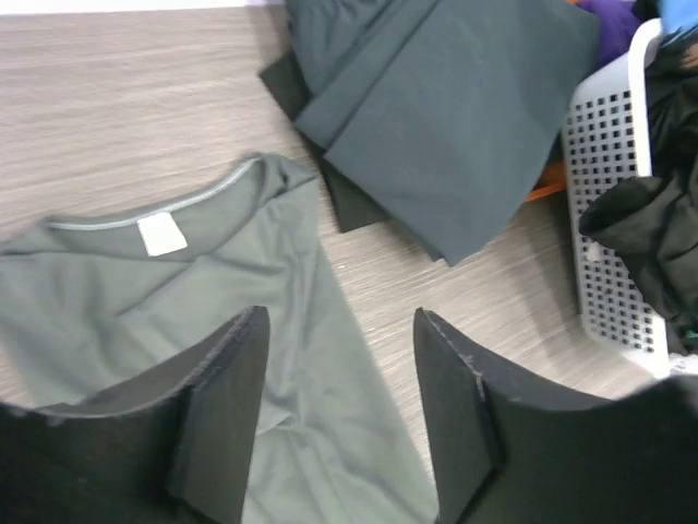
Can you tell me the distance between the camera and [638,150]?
1.178 ft

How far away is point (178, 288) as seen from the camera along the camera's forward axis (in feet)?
1.094

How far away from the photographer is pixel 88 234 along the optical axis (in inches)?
12.60

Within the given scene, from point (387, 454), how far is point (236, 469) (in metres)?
0.300

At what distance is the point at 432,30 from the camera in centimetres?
35.3

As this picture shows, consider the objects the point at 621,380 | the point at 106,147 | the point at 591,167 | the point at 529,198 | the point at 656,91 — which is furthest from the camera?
the point at 621,380

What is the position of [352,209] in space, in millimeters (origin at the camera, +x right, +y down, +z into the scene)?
(3, -51, 399)

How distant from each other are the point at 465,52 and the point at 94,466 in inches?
15.57

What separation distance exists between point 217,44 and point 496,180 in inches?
11.06

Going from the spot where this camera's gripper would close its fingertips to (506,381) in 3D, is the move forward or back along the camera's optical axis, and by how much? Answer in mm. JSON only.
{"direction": "back", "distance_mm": 68}

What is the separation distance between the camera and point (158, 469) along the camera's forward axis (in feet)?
0.204

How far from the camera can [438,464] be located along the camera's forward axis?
0.112 metres

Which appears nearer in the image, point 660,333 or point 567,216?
point 660,333

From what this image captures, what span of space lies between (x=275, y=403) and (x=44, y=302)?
7.21 inches

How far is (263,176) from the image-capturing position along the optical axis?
1.236ft

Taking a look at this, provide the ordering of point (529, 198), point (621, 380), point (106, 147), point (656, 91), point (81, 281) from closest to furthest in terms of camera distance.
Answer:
point (81, 281) < point (106, 147) < point (656, 91) < point (529, 198) < point (621, 380)

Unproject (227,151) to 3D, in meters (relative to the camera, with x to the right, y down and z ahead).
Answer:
(-0.107, -0.099, 0.372)

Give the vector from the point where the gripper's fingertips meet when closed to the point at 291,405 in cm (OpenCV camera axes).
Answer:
(-4.4, 9.6, 19.8)

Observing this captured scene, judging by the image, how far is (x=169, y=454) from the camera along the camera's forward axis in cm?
6.6

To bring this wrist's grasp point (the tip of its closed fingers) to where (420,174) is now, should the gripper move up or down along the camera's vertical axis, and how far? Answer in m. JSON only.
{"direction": "up", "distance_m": 0.096}

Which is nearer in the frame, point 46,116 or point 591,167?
point 46,116

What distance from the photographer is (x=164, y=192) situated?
0.347 meters

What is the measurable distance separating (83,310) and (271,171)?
0.180m

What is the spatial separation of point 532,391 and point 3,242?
0.358 metres

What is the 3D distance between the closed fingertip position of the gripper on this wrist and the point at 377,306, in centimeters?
25.7

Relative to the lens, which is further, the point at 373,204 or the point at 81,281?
the point at 373,204

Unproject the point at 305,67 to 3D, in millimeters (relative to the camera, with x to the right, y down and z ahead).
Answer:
(-38, -171, 369)
